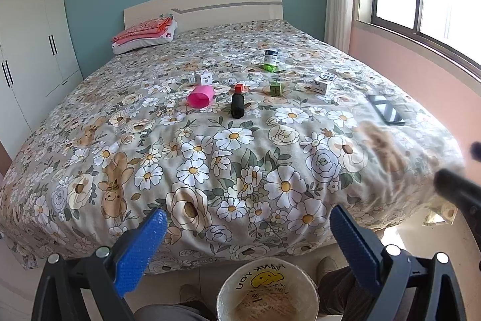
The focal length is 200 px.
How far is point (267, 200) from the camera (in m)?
0.346
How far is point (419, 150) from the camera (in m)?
0.383
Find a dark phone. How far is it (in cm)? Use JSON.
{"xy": [381, 104], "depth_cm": 54.7}
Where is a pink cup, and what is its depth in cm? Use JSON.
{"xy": [200, 98], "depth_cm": 54.4}
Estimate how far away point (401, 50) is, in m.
1.090
